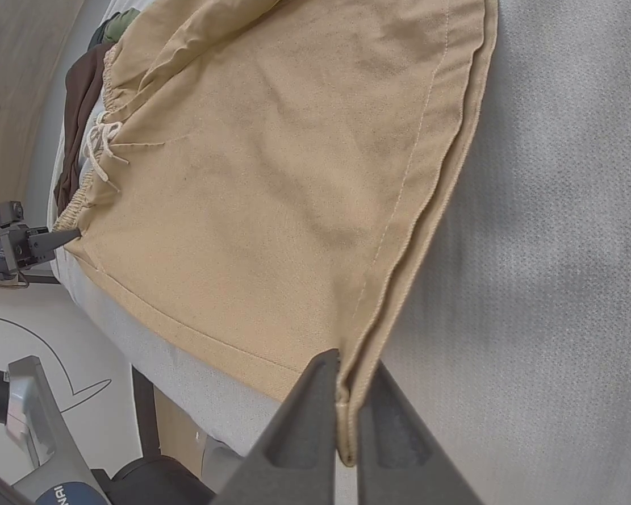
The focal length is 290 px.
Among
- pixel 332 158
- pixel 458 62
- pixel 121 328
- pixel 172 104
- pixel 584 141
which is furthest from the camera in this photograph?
pixel 121 328

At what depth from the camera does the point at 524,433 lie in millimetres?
106

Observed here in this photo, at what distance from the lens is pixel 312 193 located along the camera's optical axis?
156 mm

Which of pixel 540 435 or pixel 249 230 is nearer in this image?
pixel 540 435

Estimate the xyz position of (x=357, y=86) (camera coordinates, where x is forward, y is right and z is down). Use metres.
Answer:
(0.148, 0.023, -0.093)

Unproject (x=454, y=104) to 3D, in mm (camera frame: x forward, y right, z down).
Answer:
(111, 62, -65)

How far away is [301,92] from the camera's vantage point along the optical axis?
170mm

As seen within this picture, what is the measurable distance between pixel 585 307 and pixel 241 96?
0.806 ft

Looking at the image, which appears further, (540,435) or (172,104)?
(172,104)

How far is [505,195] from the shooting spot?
0.109 metres

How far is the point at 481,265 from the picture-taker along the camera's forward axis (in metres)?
0.117

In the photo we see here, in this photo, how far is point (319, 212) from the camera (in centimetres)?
15.3

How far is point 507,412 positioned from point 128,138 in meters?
0.394

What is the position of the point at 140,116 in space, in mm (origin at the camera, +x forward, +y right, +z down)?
(272, -194, -138)

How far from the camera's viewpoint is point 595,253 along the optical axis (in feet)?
0.288

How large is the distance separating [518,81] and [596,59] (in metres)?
0.039

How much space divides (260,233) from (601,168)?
0.181 meters

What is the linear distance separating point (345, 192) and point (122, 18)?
588 millimetres

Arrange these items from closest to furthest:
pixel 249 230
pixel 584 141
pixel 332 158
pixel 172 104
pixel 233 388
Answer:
pixel 584 141 < pixel 332 158 < pixel 249 230 < pixel 233 388 < pixel 172 104

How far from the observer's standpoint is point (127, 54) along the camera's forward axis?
0.298 meters

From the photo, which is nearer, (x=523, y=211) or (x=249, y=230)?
(x=523, y=211)

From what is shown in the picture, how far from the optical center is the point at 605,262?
0.085 m

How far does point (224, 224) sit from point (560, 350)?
20.6 cm
